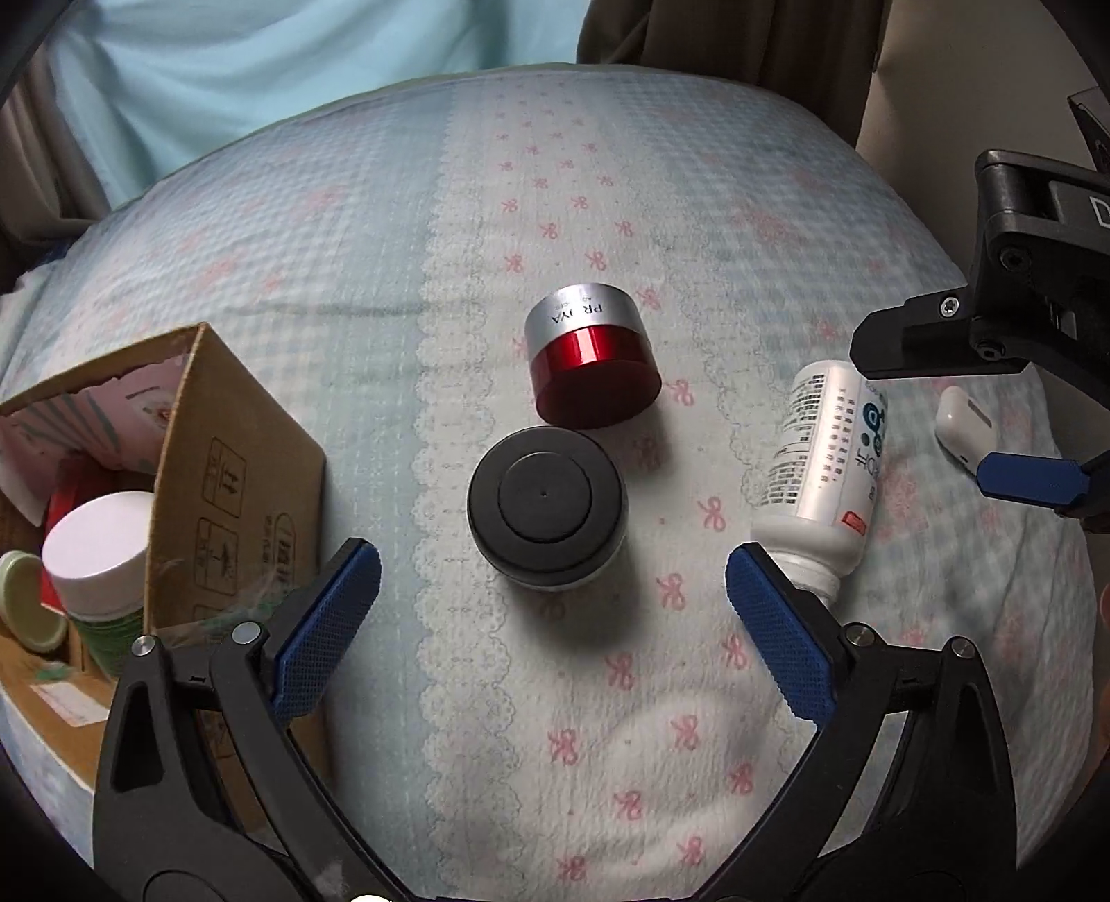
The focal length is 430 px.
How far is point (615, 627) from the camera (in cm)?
15.1
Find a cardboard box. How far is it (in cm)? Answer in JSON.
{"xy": [241, 474], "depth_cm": 11.8}
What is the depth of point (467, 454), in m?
0.185
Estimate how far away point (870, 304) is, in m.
0.220
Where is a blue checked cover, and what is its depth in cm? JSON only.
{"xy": [595, 740], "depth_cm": 12.9}
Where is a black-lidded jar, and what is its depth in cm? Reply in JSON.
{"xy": [545, 499], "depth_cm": 12.8}
